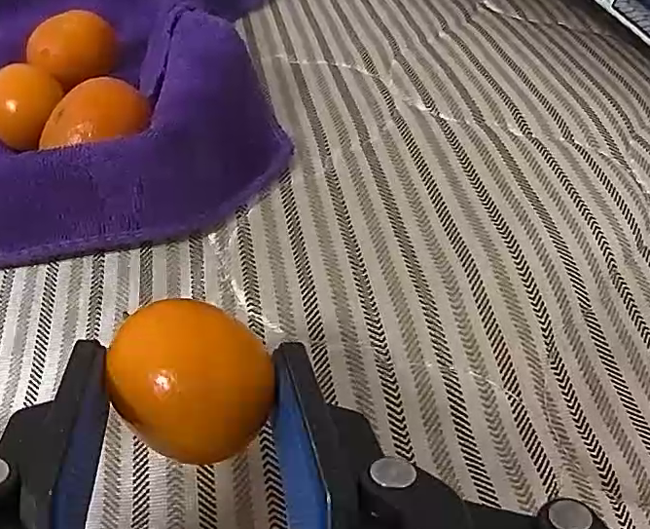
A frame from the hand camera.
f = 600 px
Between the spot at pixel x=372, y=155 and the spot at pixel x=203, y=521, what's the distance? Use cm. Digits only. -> 13.4
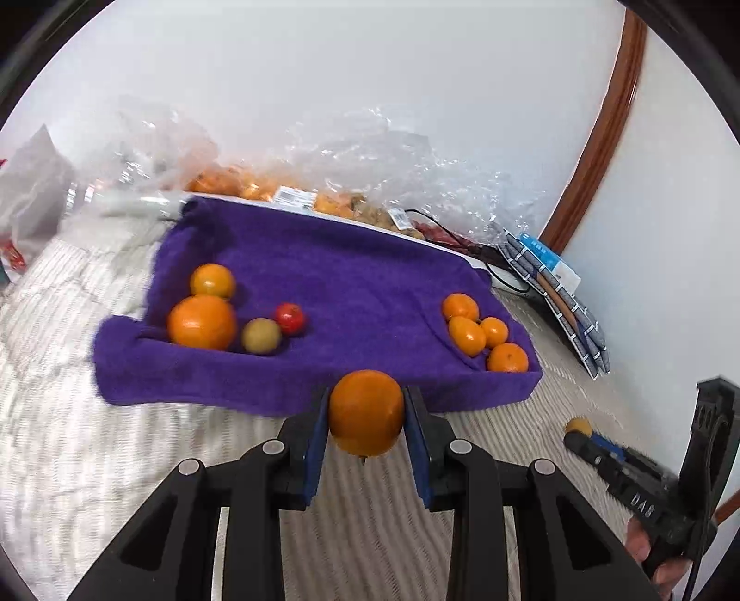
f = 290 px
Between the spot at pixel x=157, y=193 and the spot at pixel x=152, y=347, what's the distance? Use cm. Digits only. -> 21.4
